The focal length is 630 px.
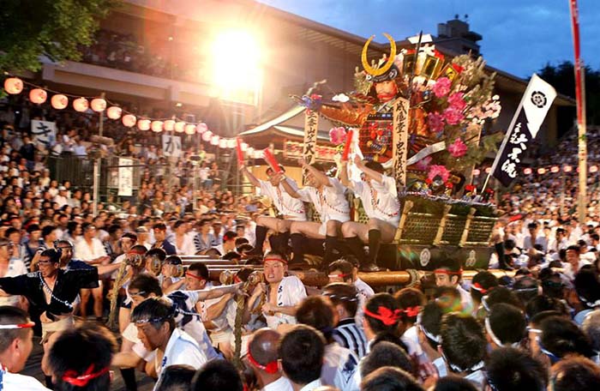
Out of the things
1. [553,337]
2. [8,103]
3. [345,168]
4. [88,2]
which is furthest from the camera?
[8,103]

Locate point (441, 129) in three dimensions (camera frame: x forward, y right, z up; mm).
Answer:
(8922, 2005, 945)

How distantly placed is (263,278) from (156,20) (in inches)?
647

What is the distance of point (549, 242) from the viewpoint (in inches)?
571

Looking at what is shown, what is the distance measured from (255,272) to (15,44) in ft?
28.1

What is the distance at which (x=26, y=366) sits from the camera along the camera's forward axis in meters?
6.81

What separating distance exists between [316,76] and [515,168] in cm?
1497

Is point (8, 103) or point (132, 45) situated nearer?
point (8, 103)

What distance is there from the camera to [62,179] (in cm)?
1460

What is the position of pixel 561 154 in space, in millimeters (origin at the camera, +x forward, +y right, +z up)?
(31016, 12945, 2013)

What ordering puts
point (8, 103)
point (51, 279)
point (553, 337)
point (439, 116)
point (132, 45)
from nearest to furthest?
point (553, 337), point (51, 279), point (439, 116), point (8, 103), point (132, 45)

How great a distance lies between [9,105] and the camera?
1594cm

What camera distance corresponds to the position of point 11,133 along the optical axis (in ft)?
49.2

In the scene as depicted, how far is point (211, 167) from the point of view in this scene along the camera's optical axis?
1841 centimetres

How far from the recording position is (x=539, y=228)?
15281mm

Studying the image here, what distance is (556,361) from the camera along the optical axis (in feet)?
11.2

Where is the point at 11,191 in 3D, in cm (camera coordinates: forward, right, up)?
(1187, -546, 7)

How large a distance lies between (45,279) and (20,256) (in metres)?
3.12

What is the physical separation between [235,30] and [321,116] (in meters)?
13.6

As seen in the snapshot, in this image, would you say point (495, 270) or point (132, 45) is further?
point (132, 45)

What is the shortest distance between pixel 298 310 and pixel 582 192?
43.7ft

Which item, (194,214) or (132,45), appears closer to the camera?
(194,214)

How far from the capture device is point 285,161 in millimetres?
19625
